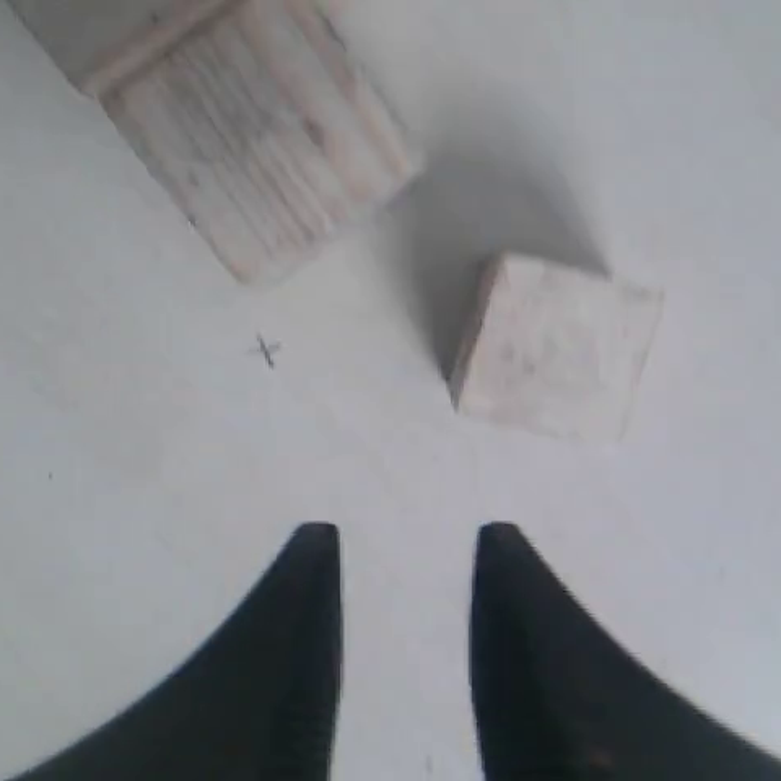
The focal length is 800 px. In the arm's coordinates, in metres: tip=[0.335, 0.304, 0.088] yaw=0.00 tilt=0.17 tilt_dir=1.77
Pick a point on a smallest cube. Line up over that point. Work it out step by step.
Smallest cube: pixel (557, 345)
Spot straight below the gripper: (417, 408)
Gap right in the image ≈ 0.031 m
Gap up in the image ≈ 0.025 m
Image right, in the arm's axes = (cos(yaw), sin(yaw)) = (cos(0.00), sin(0.00)) = (1.000, 0.000)
Image up, in the arm's axes = (-sin(yaw), cos(yaw)) = (0.000, 1.000)
Move = gap right × image right + gap up × image up = 0.031 × (1.000, 0.000) + 0.025 × (0.000, 1.000) = (0.031, 0.025) m
Target = tip + move = (0.335, 0.304) + (0.031, 0.025) = (0.366, 0.329) m
Distance to move = √(0.031² + 0.025²) = 0.040 m
Lined up to begin with (within 0.02 m)? 0.040 ≥ 0.02, so no
